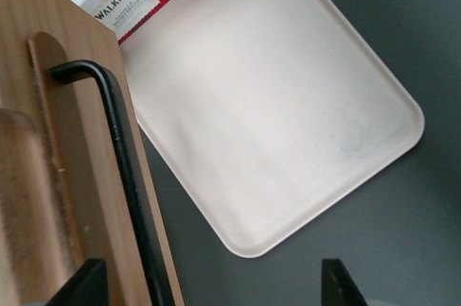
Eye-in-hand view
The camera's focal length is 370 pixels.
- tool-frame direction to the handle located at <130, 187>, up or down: up
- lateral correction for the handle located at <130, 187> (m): 0.041 left
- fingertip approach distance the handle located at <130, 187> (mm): 28
